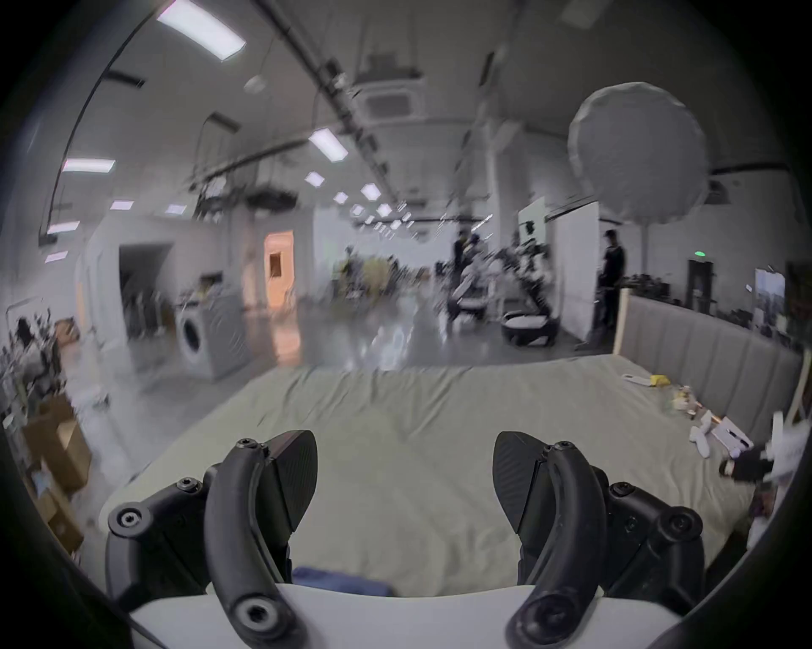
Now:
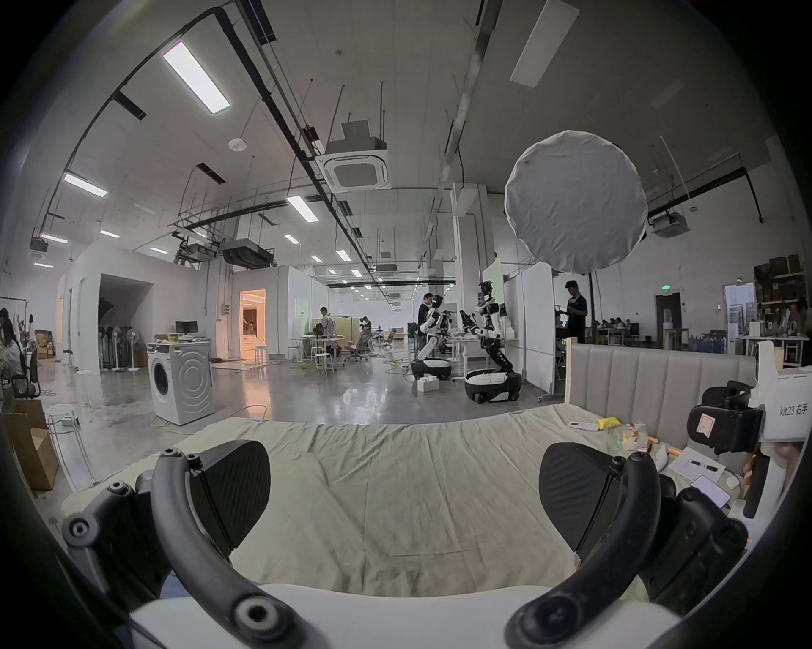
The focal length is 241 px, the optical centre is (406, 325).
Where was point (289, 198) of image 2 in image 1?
[313, 136]
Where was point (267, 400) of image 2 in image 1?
[297, 343]
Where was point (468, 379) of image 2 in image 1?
[506, 322]
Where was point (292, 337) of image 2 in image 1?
[319, 279]
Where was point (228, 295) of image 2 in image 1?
[252, 242]
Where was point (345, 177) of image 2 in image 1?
[376, 109]
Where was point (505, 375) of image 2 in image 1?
[544, 320]
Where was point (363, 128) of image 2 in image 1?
[391, 60]
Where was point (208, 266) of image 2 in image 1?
[230, 216]
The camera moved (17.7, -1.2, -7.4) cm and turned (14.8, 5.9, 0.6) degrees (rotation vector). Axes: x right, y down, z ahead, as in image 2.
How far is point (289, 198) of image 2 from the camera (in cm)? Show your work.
Match in image 1: (313, 136)
Lens distortion: too large to triangulate
Depth by eye ≈ 371.4 cm
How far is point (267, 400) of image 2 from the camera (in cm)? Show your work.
Match in image 1: (297, 343)
Lens distortion: too large to triangulate
Depth by eye ≈ 299.8 cm
